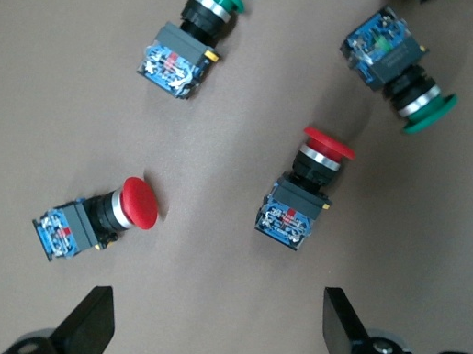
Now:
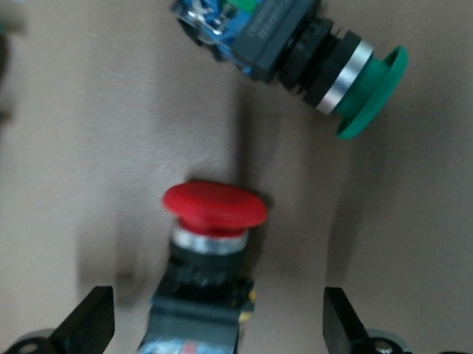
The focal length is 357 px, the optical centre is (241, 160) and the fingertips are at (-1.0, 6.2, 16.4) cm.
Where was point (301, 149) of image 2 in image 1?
[378, 132]
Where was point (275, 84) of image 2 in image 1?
[378, 92]
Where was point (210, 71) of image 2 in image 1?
[343, 72]
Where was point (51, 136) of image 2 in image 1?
[241, 77]
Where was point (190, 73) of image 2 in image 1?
[329, 69]
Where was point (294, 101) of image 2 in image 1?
[384, 104]
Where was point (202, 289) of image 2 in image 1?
[311, 183]
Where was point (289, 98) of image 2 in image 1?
[381, 102]
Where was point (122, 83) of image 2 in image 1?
[291, 62]
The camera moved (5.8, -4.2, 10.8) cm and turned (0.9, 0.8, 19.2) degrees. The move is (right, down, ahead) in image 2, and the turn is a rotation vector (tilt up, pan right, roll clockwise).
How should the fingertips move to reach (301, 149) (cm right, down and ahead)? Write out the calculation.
Same point in image 1: (378, 132)
Lens distortion: small
Without the rotation = (378, 132) rotated by (-0.9, -0.8, -19.2) degrees = (356, 95)
Parallax in x = 356 - 301 = 55 px
Pixels from centre = 356 - 241 = 115 px
Depth = (focal length · move right - pixels from centre · move ahead) / parallax = (357 · 5.8 - 115 · 10.8) / 55 = (2070.6 - 1242) / 55 = 828.6 / 55 = 15.1 cm
Right of the camera = (x - centre x) · depth / focal length = (301 - 241) · 15.1 / 357 = 2.5 cm
Down from the camera = (y - centre y) · depth / focal length = (149 - 160) · 15.1 / 357 = -0.5 cm
Offset = (right, down, depth) - fingertips = (2.5, -0.5, 15.1) - (-1.0, 6.2, 16.4) = (3.5, -6.7, -1.3) cm
Would closing now pinch that exact spot? no
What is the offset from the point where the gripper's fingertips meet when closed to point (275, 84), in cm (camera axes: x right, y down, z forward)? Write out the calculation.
Same point in image 1: (378, 92)
Lens distortion: small
Without the rotation = (378, 92) rotated by (-0.9, -0.8, -19.2) degrees = (343, 58)
Parallax in x = 343 - 275 = 68 px
Pixels from centre = 343 - 241 = 102 px
Depth = (focal length · move right - pixels from centre · move ahead) / parallax = (357 · 5.8 - 102 · 10.8) / 68 = (2070.6 - 1101.6) / 68 = 969 / 68 = 14.2 cm
Right of the camera = (x - centre x) · depth / focal length = (275 - 241) · 14.2 / 357 = 1.4 cm
Down from the camera = (y - centre y) · depth / focal length = (84 - 160) · 14.2 / 357 = -3.0 cm
Offset = (right, down, depth) - fingertips = (1.4, -3.0, 14.2) - (-1.0, 6.2, 16.4) = (2.4, -9.2, -2.2) cm
Would closing now pinch that exact spot? no
